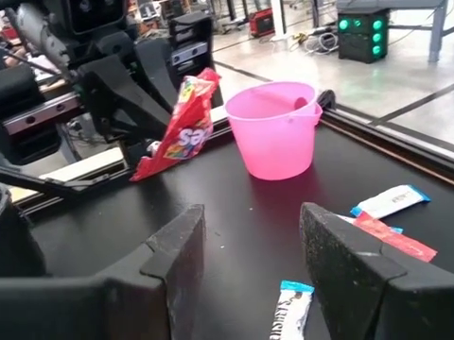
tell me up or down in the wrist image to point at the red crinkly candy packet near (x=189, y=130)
up

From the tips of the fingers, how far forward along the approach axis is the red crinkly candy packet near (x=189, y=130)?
0.087 m

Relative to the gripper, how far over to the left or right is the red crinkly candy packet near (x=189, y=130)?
left 0.031 m

